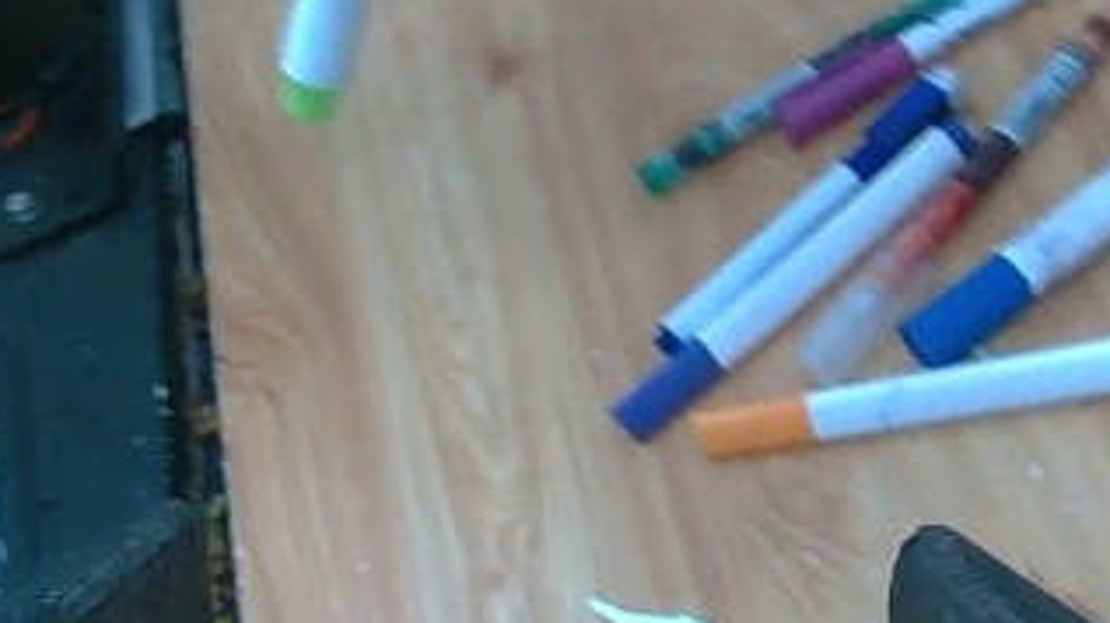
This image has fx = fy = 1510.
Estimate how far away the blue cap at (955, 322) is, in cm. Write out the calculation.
Physical span ≈ 3.3 cm
Edge pixels: (914, 355), (1019, 274)
Span in the image = √((1019 - 914)² + (355 - 274)²) = 133 px
Depth = focal length · physical span / span in the image = 1510 · 3.3 / 133 = 37.5 cm
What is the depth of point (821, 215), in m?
0.407
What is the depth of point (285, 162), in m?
0.512
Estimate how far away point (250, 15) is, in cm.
56.4
